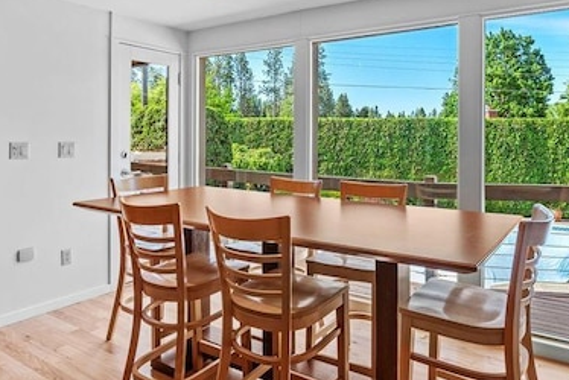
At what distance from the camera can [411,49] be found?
3.24 m

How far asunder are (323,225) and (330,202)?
2.27ft

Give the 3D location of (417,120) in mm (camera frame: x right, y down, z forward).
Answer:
(967, -504, 3247)

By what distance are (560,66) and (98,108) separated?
3419 mm

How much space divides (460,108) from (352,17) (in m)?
1.11

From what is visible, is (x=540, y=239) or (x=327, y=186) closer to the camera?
(x=540, y=239)

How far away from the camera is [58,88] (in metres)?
3.60

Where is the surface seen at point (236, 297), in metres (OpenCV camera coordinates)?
(-0.18, 0.42, 1.94)

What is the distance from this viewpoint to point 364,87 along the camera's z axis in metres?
3.51

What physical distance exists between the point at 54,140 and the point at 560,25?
3.60 m

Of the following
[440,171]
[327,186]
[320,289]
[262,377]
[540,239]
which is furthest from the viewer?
[327,186]

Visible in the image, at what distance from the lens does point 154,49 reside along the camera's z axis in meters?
4.27

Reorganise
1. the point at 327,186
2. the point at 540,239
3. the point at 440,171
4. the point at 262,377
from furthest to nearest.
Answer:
the point at 327,186 > the point at 440,171 > the point at 262,377 > the point at 540,239

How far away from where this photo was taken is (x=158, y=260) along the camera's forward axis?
2.20 m

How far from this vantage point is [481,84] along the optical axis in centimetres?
285

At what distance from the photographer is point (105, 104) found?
3.92m

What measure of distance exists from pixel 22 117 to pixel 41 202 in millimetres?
634

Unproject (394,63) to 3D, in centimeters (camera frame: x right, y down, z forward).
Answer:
(83, -96, 334)

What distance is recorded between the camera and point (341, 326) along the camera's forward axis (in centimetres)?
207

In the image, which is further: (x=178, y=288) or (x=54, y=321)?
(x=54, y=321)

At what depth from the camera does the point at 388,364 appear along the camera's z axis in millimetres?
1973

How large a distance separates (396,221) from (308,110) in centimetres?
190

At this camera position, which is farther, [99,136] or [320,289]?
[99,136]
